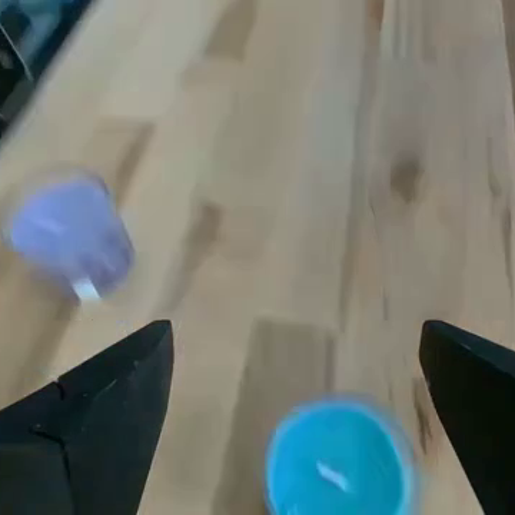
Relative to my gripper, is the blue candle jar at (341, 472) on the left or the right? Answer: Right
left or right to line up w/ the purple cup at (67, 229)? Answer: Left
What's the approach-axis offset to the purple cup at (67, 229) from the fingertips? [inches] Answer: 4.3 in
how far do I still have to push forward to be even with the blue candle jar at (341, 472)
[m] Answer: 0.024 m
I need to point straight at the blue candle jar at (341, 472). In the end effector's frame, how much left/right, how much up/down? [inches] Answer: Right 0.6 in; down 2.6 in
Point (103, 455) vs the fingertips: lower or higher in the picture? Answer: Lower
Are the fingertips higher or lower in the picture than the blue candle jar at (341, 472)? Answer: Higher
